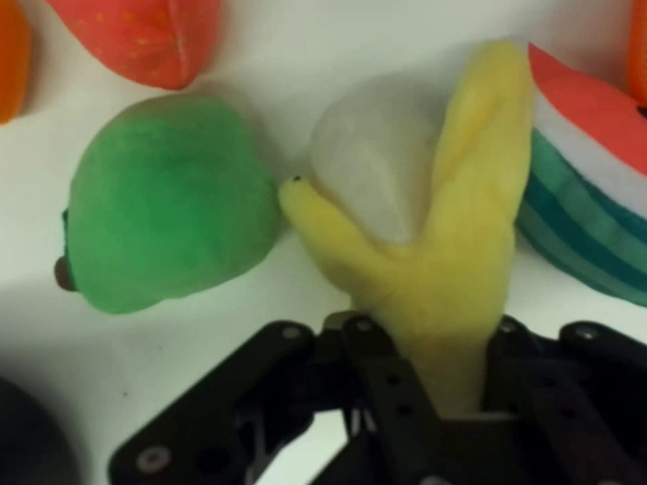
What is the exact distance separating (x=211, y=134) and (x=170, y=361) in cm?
10.4

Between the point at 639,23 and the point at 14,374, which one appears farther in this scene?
the point at 14,374

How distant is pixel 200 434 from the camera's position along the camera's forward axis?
8.9 cm

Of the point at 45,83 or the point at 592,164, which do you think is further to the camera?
the point at 45,83

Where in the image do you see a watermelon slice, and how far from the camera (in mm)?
(637, 189), 134 mm

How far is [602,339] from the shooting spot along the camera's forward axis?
120mm

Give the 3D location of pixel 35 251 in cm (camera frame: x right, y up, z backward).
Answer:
(-11.7, -0.4, -19.7)

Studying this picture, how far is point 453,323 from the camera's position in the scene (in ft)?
0.438

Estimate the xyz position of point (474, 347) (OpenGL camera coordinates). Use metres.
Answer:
(0.040, -0.028, -0.132)

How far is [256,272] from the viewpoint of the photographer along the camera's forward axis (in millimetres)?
193

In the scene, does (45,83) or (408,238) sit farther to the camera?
(45,83)

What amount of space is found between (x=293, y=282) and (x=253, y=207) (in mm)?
54

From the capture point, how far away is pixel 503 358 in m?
0.114

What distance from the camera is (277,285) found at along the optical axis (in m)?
0.194

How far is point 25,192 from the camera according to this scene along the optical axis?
19.3 cm

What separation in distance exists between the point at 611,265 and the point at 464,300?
1.88 inches

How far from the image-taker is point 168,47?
0.144m

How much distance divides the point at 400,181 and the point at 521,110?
0.125ft

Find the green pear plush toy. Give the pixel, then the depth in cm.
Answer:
[172, 203], 13.2 cm
